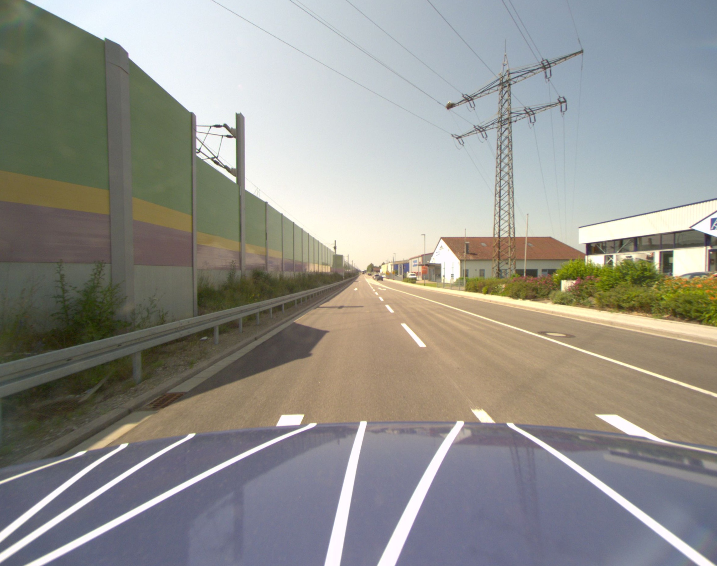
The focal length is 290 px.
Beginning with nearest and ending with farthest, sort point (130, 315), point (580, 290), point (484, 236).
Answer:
point (130, 315) < point (580, 290) < point (484, 236)

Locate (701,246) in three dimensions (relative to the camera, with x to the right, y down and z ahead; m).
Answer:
(28.14, -2.97, 22.85)

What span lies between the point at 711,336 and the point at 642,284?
5181mm

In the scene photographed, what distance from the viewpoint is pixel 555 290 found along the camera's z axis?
1706 centimetres

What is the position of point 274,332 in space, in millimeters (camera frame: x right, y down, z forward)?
(-2604, 1522, 8967)

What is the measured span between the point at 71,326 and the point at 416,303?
45.0ft

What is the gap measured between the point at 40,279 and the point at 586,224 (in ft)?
147

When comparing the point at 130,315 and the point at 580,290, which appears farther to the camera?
the point at 580,290

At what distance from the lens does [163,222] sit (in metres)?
7.40

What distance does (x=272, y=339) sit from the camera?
8088 mm

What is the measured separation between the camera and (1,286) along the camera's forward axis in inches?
191

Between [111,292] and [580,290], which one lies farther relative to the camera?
[580,290]

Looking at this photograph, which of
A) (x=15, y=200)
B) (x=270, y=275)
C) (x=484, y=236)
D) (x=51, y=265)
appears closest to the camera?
(x=15, y=200)

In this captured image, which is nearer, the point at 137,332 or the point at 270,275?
the point at 137,332

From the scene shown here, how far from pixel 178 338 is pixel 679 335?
12355 millimetres

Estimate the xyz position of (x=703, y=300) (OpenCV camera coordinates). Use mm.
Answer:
(10564, 537, 8544)

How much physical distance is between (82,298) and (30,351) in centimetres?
116

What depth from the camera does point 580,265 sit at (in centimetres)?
1548

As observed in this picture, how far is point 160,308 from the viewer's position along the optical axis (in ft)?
24.0

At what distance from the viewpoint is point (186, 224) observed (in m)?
8.33

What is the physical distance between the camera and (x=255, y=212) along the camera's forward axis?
17.2 m

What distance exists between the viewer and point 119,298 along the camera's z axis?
20.0ft

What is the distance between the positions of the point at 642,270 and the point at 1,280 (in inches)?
759
